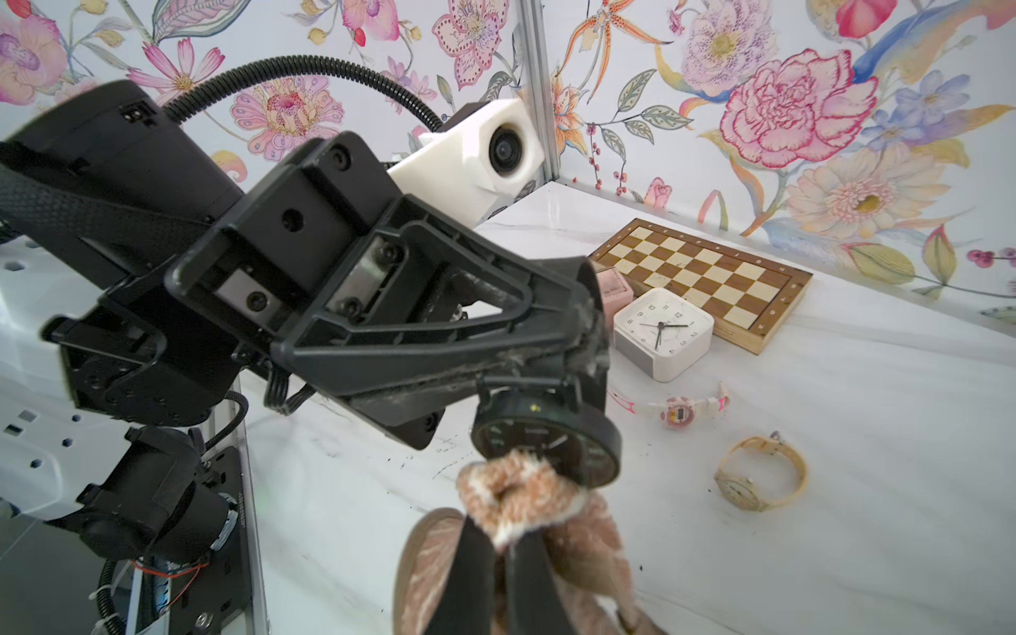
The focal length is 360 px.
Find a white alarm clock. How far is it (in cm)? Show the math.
Location: (661, 327)
Edge pixels: (635, 364), (687, 300)
Size in pixels = sqrt((687 - 635)^2 + (364 - 300)^2) = 82 px
True size ≈ 9.7 cm
Distance = focal length * true size / size in pixels = 360 * 9.7 / 82 = 42.6 cm
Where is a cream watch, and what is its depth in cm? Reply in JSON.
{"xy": [738, 490], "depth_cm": 30.5}
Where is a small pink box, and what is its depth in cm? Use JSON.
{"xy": [615, 292], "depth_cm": 44.3}
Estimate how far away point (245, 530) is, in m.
0.389
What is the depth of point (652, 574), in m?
0.286
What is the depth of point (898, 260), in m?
0.433
